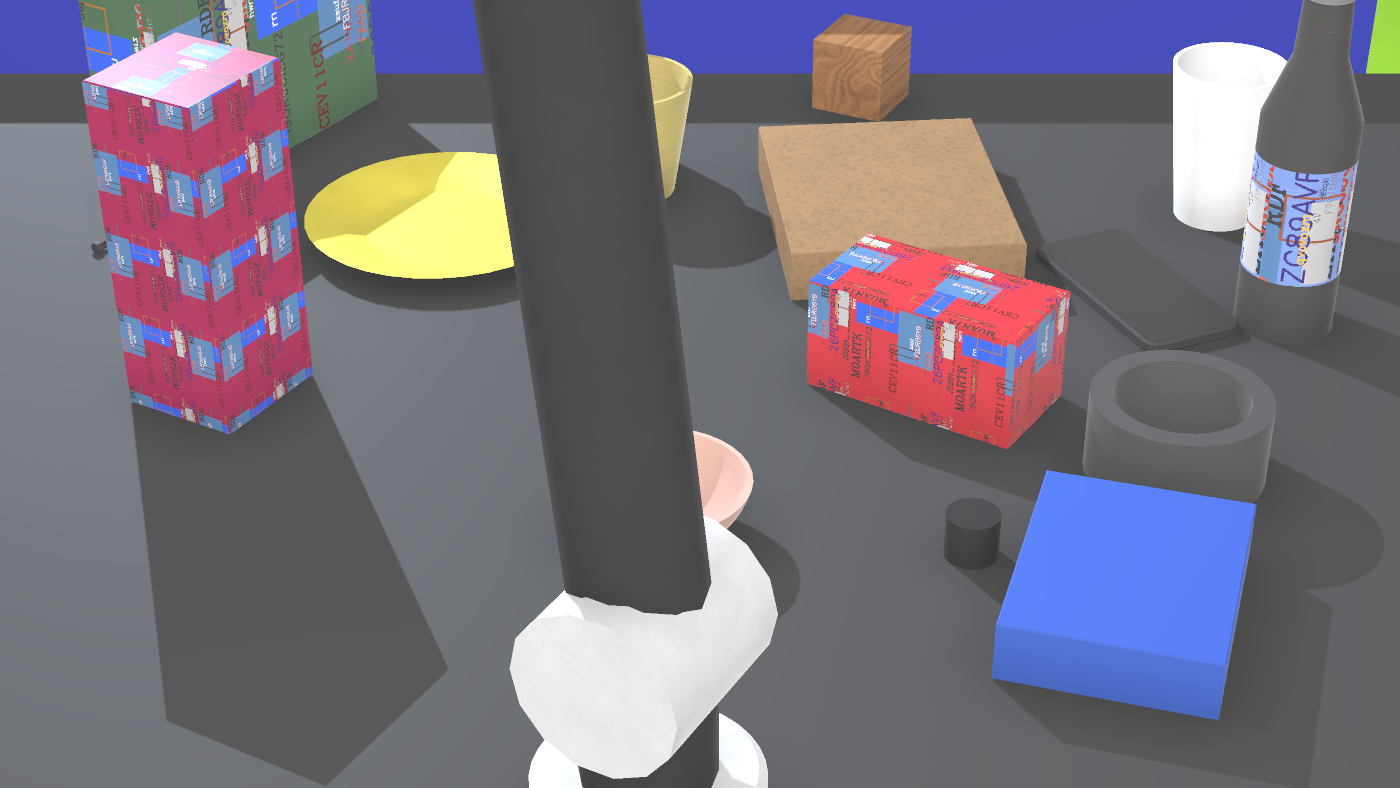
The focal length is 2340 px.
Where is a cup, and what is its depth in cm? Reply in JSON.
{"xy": [1217, 129], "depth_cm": 150.4}
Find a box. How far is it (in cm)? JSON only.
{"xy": [1126, 594], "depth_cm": 115.2}
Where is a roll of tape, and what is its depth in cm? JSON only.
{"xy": [1180, 407], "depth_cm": 133.0}
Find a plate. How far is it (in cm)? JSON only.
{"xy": [416, 217], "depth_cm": 156.2}
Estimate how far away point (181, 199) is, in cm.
126.8
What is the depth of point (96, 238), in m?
1.546
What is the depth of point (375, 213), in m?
1.567
